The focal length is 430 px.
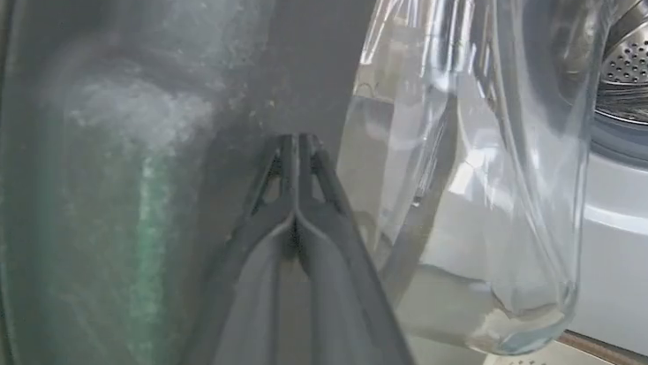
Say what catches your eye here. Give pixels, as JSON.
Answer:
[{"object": "bowl", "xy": [486, 107]}]

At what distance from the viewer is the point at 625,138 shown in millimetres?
499

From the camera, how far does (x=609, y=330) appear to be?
2.121 ft

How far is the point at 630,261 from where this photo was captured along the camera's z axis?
0.564m

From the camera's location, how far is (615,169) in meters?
0.518

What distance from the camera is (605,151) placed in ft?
1.680
